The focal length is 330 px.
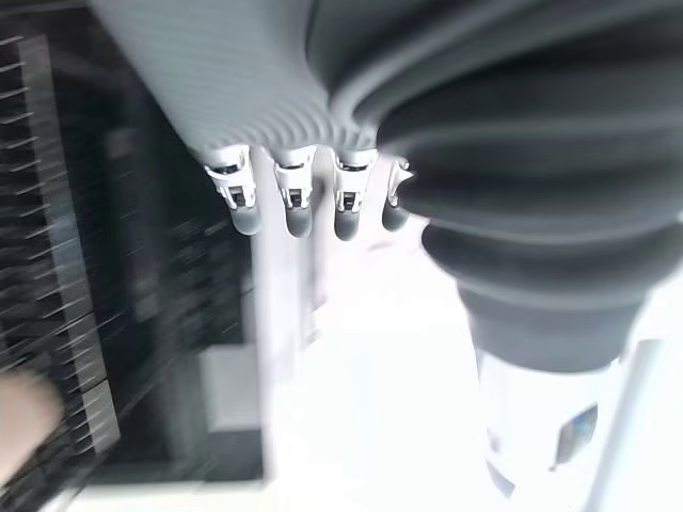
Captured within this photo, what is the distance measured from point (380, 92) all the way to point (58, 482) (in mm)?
561

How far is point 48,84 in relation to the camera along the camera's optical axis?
0.993 ft

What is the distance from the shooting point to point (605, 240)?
2.38 inches

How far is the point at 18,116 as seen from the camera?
30.6 centimetres

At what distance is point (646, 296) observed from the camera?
6.8cm

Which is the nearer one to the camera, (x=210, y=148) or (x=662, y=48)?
(x=662, y=48)

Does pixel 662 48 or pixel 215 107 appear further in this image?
pixel 215 107

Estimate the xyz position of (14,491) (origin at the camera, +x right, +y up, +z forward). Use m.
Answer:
(-0.357, -0.231, 0.348)

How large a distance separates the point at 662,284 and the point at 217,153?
0.122 meters

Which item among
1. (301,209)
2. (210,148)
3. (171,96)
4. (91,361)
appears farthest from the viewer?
(91,361)

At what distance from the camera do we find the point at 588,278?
0.217ft

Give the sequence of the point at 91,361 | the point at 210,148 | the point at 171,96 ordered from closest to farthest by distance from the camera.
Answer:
the point at 171,96 → the point at 210,148 → the point at 91,361

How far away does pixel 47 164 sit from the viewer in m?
0.321

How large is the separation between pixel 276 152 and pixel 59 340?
41.4 cm

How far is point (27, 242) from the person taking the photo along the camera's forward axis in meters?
0.341

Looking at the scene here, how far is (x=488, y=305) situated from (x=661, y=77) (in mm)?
66

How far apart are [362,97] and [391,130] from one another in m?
0.010

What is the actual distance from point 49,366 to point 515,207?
0.502 meters

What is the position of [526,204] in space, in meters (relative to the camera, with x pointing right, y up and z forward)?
(0.032, 0.013, 0.059)

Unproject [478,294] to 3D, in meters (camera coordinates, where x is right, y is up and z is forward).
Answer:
(0.036, -0.005, 0.092)

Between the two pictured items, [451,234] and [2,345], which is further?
[2,345]

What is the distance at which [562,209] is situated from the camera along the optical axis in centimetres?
5.7

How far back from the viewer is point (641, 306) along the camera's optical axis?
0.075m
